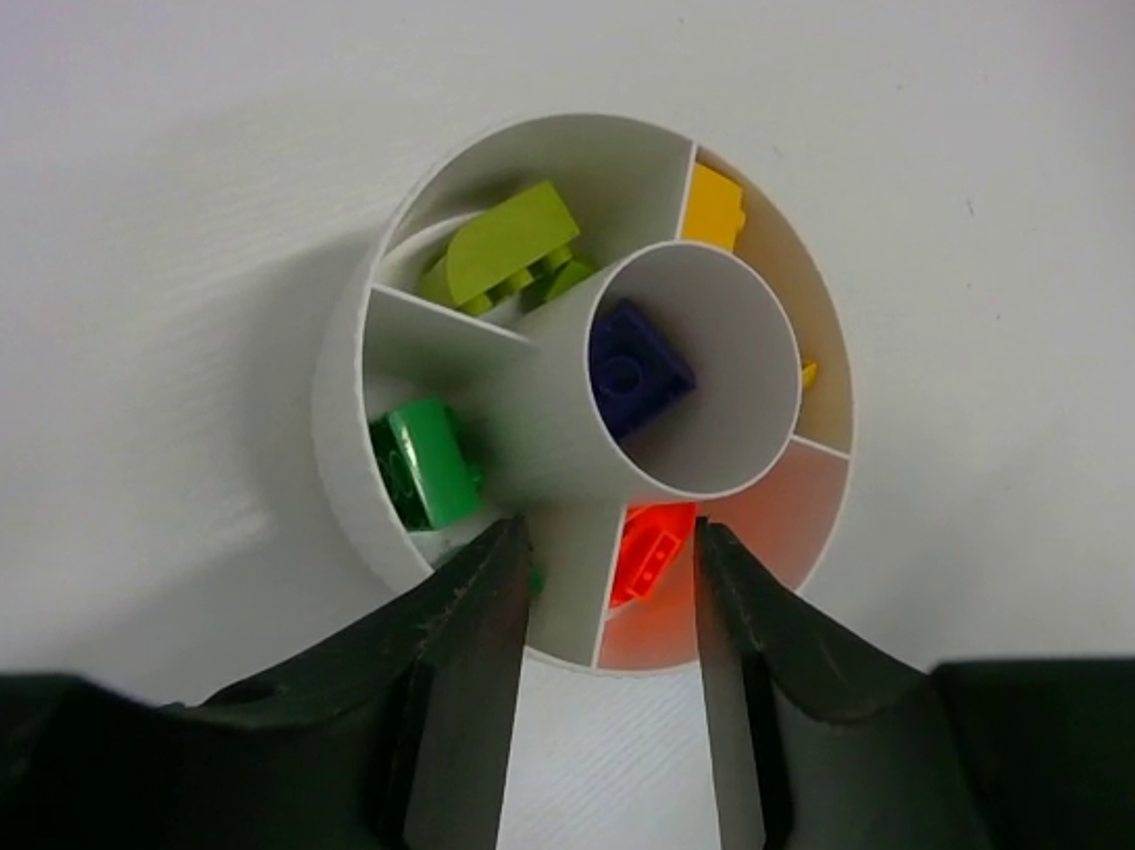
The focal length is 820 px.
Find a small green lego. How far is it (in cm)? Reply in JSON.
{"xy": [432, 484], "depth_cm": 20.8}
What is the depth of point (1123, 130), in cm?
53.6
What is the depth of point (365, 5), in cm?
28.2
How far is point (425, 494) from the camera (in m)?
0.206
